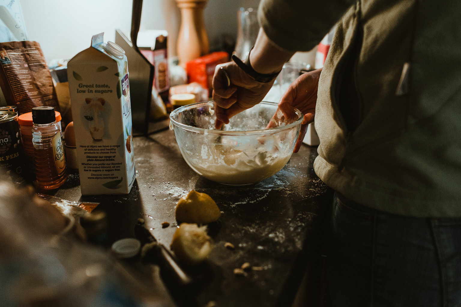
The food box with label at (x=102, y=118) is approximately 3.4 in in width.
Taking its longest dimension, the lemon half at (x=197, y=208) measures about 2.5 in.
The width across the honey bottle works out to 1.9 in.
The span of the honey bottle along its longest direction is 5.2 in.
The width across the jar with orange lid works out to 2.6 in.
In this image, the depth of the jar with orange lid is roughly 24.7 in.
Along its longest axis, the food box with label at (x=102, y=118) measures 9.4 in.
